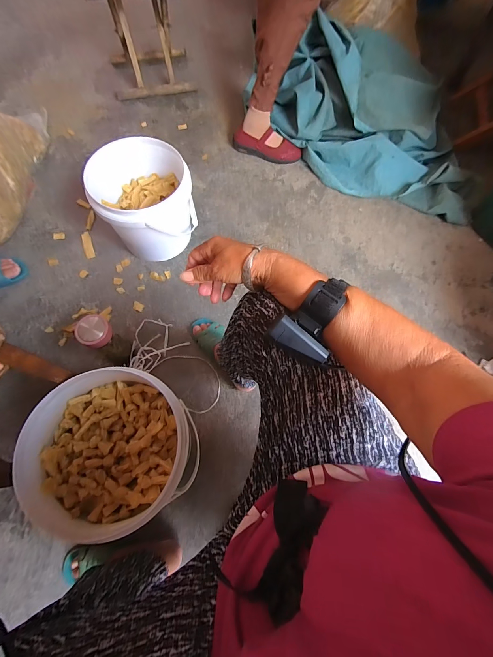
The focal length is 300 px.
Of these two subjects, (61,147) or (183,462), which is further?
(61,147)

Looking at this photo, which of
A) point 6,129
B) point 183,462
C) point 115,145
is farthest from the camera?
point 6,129

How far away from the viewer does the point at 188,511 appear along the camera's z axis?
665mm

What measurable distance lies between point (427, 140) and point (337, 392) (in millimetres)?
1077

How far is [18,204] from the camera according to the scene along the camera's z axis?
84.1 cm

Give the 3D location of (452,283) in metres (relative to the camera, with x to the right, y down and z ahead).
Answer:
(0.631, -0.137, 0.915)

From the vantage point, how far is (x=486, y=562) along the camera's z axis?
151 millimetres

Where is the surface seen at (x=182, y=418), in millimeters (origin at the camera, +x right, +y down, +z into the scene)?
(-111, 156, 516)

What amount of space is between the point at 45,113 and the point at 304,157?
945 millimetres

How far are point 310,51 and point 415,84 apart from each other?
36.9 cm

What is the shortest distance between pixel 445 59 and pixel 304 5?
947 mm

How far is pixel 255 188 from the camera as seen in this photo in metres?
1.01

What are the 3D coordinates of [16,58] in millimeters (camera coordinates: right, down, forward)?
(-940, -1105, 1225)

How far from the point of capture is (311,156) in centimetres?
101.8

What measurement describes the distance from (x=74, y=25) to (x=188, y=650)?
198.2 cm

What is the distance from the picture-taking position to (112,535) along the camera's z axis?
1.488ft

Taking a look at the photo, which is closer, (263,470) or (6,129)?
(263,470)

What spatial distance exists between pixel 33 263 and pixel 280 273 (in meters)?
0.85

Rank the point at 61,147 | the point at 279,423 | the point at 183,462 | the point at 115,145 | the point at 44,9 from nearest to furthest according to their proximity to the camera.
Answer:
the point at 279,423, the point at 183,462, the point at 115,145, the point at 61,147, the point at 44,9

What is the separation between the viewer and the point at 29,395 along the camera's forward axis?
0.75 m

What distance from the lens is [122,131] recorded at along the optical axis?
3.517ft

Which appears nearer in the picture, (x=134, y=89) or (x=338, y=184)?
(x=338, y=184)

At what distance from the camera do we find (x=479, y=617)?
143 millimetres
